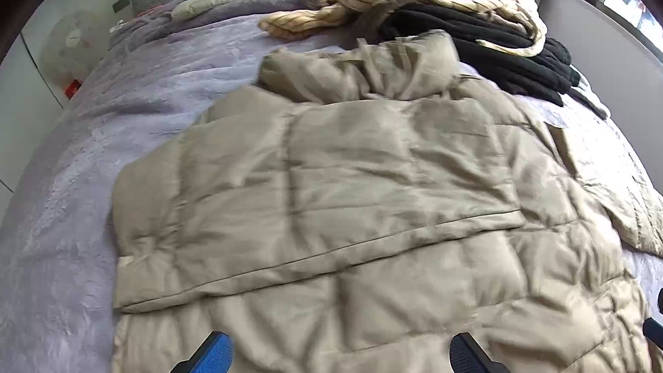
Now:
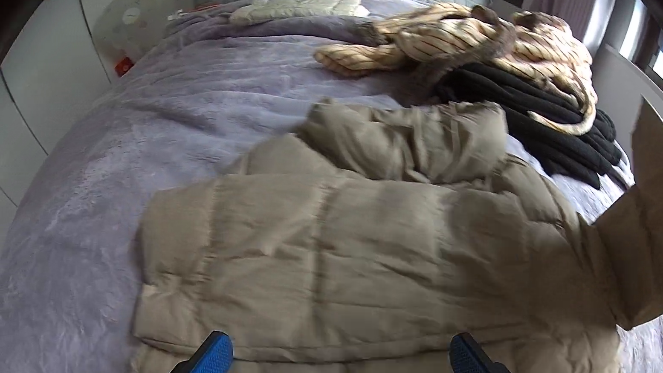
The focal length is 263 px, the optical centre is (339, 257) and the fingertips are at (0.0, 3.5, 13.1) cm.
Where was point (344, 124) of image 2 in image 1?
[295, 63]
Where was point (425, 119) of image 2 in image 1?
[373, 49]
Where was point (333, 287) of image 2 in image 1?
[308, 195]
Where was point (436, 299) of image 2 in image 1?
[417, 192]
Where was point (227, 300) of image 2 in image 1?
[202, 236]
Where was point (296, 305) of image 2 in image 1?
[272, 221]
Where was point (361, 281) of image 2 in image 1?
[335, 185]
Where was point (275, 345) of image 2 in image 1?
[257, 268]
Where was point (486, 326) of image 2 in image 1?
[475, 215]
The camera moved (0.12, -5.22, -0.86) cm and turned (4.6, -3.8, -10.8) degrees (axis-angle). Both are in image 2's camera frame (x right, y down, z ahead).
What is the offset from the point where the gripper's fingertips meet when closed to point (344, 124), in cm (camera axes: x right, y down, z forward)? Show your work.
In image 1: (295, 63)
Lens distortion: too large to triangulate
Depth by eye ~ 24.8 cm
Right of the camera ~ 0.6 cm
Down from the camera ~ -13.8 cm
Offset = (right, down, depth) - fingertips = (0.6, -13.8, 24.8) - (0.0, 3.5, 13.1) = (0.6, -17.3, 11.7) cm
If I closed now, would that point be between the fingertips? no
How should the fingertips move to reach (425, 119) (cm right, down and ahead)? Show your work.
In image 1: (373, 49)
Lens distortion: too large to triangulate
Depth by eye ~ 25.2 cm
Right of the camera ~ 9.6 cm
Down from the camera ~ -15.4 cm
Offset = (right, down, depth) - fingertips = (9.6, -15.4, 25.2) - (0.0, 3.5, 13.1) = (9.6, -18.9, 12.1) cm
If I closed now, would that point be between the fingertips? no
